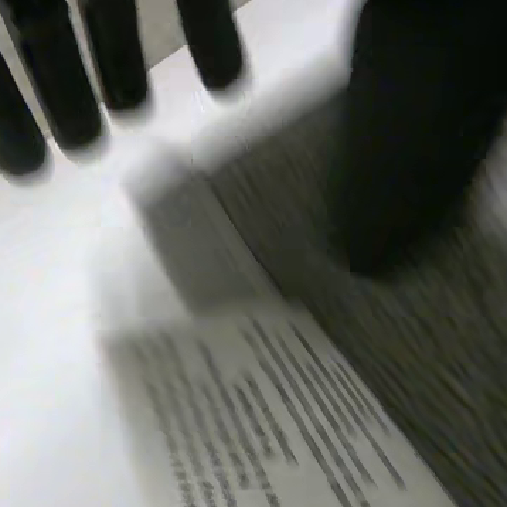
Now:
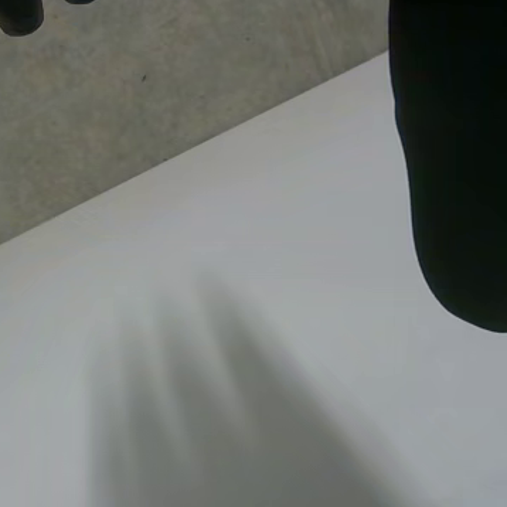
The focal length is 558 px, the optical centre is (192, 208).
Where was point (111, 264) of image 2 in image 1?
[149, 167]
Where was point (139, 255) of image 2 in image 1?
[184, 151]
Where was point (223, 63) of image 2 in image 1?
out of view
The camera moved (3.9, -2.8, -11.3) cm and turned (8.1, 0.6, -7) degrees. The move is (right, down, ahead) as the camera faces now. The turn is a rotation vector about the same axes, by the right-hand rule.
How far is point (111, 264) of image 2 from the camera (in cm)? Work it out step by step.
Same point in image 1: (149, 167)
Lens distortion: small
With the camera's turn undone = (149, 167) rotated by (-8.1, -0.6, 7) degrees = (144, 241)
Disparity in x = 144 - 111 = 33 px
Pixels from centre = 144 - 192 = -48 px
Depth = (focal length * move right - pixels from centre * move ahead) / disparity = (558 * 3.9 - (-48) * (-11.3)) / 33 = (2176.2 - 542.4) / 33 = 1633.8 / 33 = 49.5 cm
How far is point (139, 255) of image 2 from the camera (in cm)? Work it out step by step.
Same point in image 1: (184, 151)
Lens distortion: small
With the camera's turn undone = (184, 151) rotated by (-8.1, -0.6, 7) degrees = (180, 229)
Disparity in x = 180 - 139 = 41 px
Pixels from centre = 180 - 192 = -12 px
Depth = (focal length * move right - pixels from centre * move ahead) / disparity = (558 * 3.9 - (-12) * (-11.3)) / 41 = (2176.2 - 135.6) / 41 = 2040.6 / 41 = 49.8 cm
